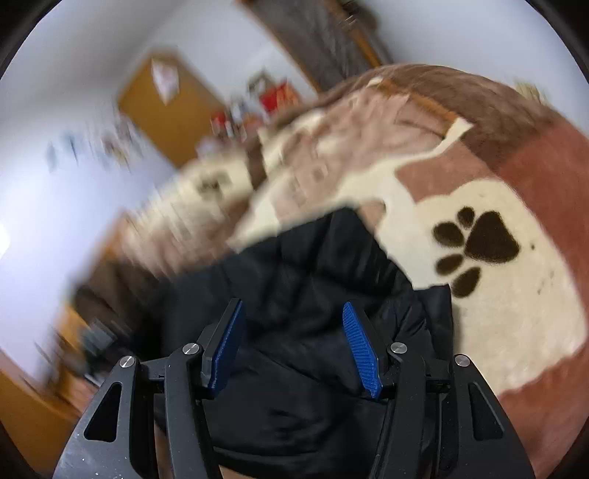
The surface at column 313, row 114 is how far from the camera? Looks like 0.776 meters.
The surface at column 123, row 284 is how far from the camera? Looks like 0.656 meters.
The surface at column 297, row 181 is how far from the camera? Looks like 0.624 meters.
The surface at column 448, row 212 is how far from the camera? Looks like 0.259 meters.
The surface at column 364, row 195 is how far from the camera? Looks like 0.406 meters.
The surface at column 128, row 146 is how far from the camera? Looks like 1.743 meters.
